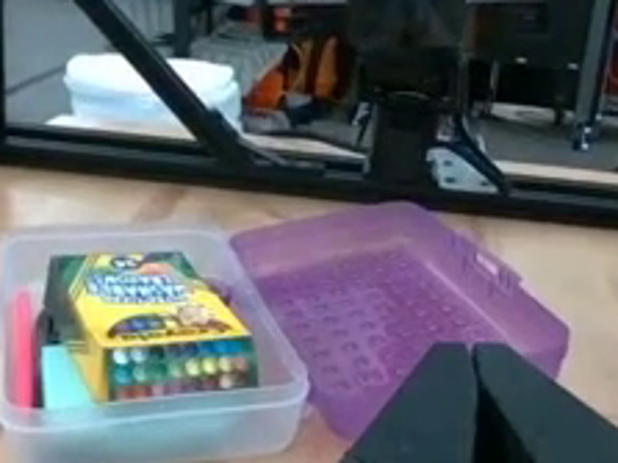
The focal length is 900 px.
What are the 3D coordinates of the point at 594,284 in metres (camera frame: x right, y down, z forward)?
(0.202, 0.037, 0.617)

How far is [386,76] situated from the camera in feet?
2.347

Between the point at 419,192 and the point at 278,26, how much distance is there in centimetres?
22.8

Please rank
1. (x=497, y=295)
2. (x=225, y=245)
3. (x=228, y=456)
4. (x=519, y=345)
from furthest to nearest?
1. (x=225, y=245)
2. (x=497, y=295)
3. (x=519, y=345)
4. (x=228, y=456)

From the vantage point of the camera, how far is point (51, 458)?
37.1cm

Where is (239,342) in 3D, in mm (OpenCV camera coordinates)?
(-31, 51, 414)

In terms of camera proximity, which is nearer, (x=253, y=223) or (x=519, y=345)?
(x=519, y=345)

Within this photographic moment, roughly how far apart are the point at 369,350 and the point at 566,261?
0.228 m

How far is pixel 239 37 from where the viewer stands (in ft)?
10.043

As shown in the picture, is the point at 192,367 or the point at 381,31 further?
the point at 381,31

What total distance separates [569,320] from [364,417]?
0.682 feet

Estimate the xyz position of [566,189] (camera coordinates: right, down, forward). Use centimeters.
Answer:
(22.7, -3.7, 77.0)

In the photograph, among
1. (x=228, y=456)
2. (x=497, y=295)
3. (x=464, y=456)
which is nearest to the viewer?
(x=464, y=456)

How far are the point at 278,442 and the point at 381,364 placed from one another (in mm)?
102

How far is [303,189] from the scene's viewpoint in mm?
748

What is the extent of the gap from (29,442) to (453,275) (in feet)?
0.871

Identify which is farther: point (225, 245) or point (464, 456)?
point (225, 245)

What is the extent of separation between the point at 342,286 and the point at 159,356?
195 mm

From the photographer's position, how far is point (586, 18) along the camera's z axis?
366.0 centimetres

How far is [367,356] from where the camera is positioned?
1.613 feet

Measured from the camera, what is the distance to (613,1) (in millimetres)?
3625

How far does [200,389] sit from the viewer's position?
0.403 m

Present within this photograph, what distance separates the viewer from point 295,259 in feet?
1.931
